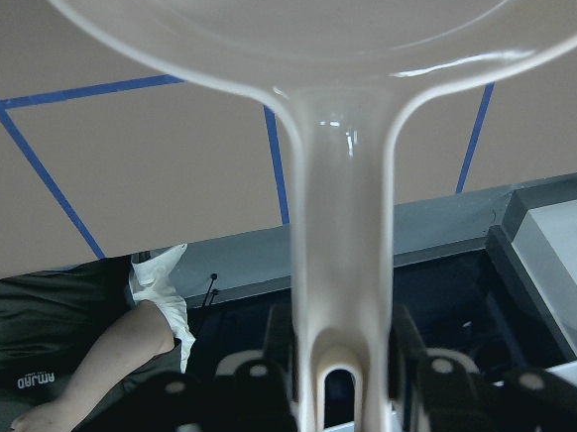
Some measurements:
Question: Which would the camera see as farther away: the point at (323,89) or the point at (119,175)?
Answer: The point at (119,175).

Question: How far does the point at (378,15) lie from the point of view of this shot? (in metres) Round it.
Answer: 0.19 m.

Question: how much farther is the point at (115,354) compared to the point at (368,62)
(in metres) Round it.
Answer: 0.77 m.

